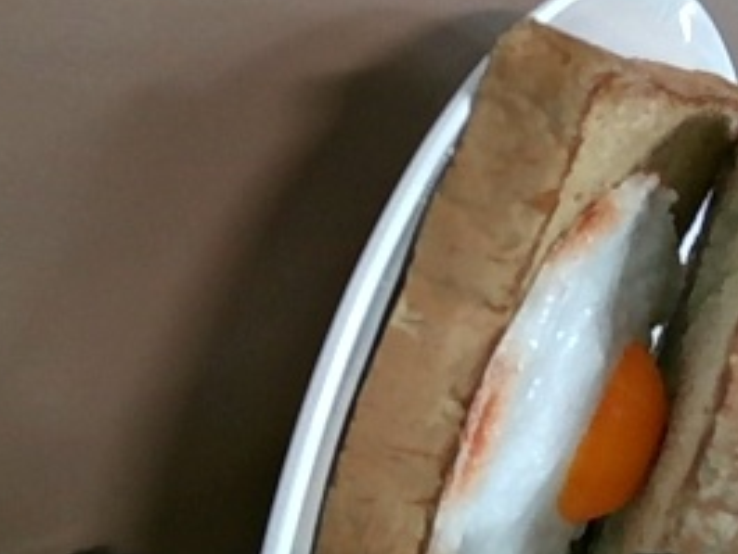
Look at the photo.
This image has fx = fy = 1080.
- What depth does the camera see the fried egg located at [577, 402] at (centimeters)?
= 17.5
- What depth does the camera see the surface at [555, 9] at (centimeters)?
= 16.9
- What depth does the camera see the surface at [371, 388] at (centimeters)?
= 16.1
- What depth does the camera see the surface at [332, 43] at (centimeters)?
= 18.2
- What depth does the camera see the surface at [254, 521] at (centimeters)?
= 18.7
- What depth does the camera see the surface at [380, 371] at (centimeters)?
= 16.1
